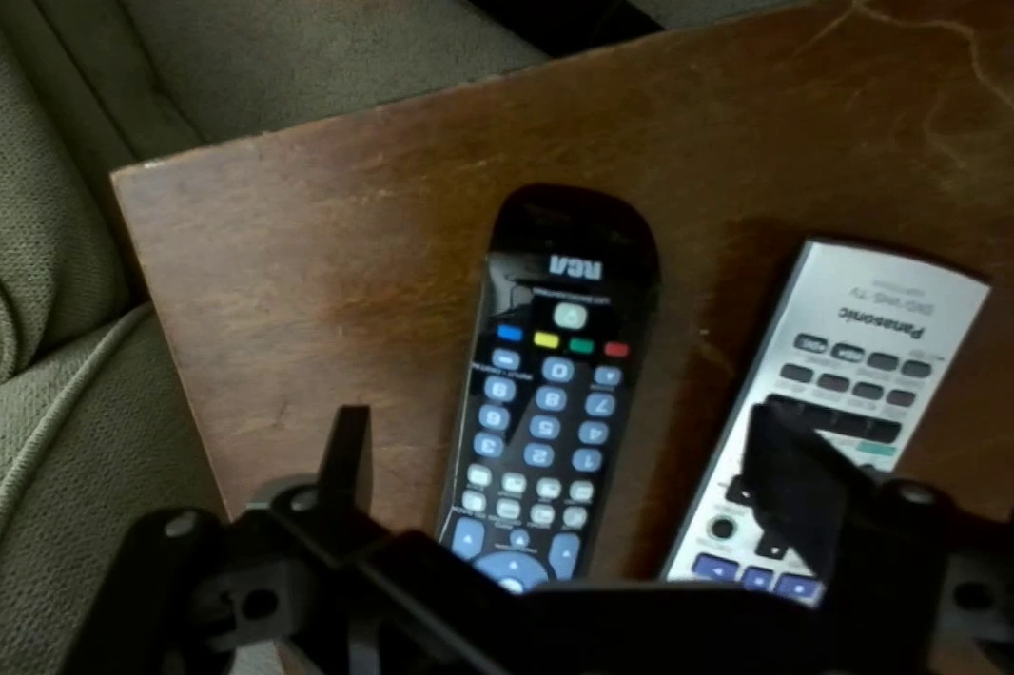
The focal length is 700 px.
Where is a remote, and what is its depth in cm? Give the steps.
Position in the image: (572, 260)
Edges: (467, 370), (627, 410)
Size in pixels = √((627 - 467)² + (410 - 370)²) = 165 px
Real size ≈ 4.7 cm
Depth = focal length · real size / size in pixels = 700 · 4.7 / 165 = 19.9 cm
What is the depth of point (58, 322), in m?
0.399
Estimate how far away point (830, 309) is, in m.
0.189
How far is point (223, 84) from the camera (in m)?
0.764
